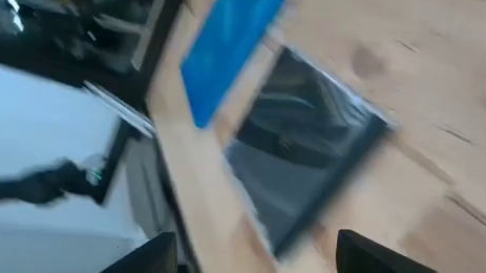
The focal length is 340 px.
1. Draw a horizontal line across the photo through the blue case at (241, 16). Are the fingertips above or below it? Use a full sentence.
The fingertips appear below the blue case at (241, 16) in the photo.
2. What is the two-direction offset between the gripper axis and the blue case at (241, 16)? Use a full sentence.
To line the gripper up with the blue case at (241, 16) in its own frame, it should move 1 cm right and 10 cm up.
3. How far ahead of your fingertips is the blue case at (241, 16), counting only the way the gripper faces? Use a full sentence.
Only counting the approach direction, the blue case at (241, 16) is forward of the fingertip plane by 31 cm.
